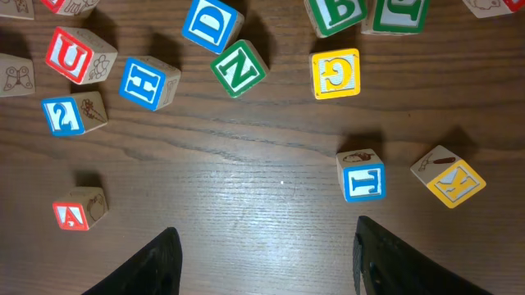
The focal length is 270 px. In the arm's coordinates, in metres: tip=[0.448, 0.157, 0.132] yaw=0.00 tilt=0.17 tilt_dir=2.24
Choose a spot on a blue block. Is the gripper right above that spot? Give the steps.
Blue block: pixel (143, 78)
Where the gripper would land: (277, 140)
Error right in the picture ≈ -0.095 m
Error up in the picture ≈ 0.052 m
Picture right, in the arm's axes = (cos(yaw), sin(yaw)) = (cos(0.00), sin(0.00)) = (1.000, 0.000)
Picture up, in the arm's axes = (-sin(yaw), cos(yaw)) = (0.000, 1.000)
Move = error right × picture right + error up × picture up = -0.095 × (1.000, 0.000) + 0.052 × (0.000, 1.000) = (-0.095, 0.052) m
Goal = tip + move = (0.448, 0.157) + (-0.095, 0.052) = (0.353, 0.209) m
Length of the move = √((-0.095)² + 0.052²) = 0.108 m
Lined up (within 0.02 m)? 0.108 ≥ 0.02, so no
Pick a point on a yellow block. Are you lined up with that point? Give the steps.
Yellow block: pixel (458, 183)
Where the gripper would land: (277, 140)
Error right in the picture ≈ 0.134 m
Error up in the picture ≈ -0.019 m
Picture right, in the arm's axes = (cos(yaw), sin(yaw)) = (cos(0.00), sin(0.00)) = (1.000, 0.000)
Picture up, in the arm's axes = (-sin(yaw), cos(yaw)) = (0.000, 1.000)
Move = error right × picture right + error up × picture up = 0.134 × (1.000, 0.000) + (-0.019) × (0.000, 1.000) = (0.134, -0.019) m
Goal = tip + move = (0.448, 0.157) + (0.134, -0.019) = (0.582, 0.138) m
Length of the move = √(0.134² + (-0.019)²) = 0.135 m
Lined up (within 0.02 m)? 0.135 ≥ 0.02, so no
